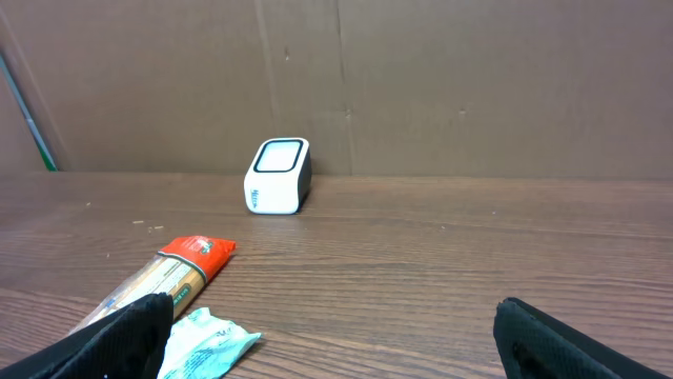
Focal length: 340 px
Input: Which would the camera see as farther away: the spot at (204, 219) or the spot at (156, 326)?
Output: The spot at (204, 219)
Input: Range to the spot at (583, 96)? Round it.
Output: Roughly 51 centimeters
Input: Looking at this photo, what's the depth of the spot at (533, 327)? Round it.
Output: Roughly 8 centimeters
Input: From the camera's point of view, is the spot at (304, 361) or the spot at (369, 102) farther away?
Output: The spot at (369, 102)
Input: Please report the distance between the lens and the spot at (393, 201). Round it.
Output: Roughly 56 centimeters
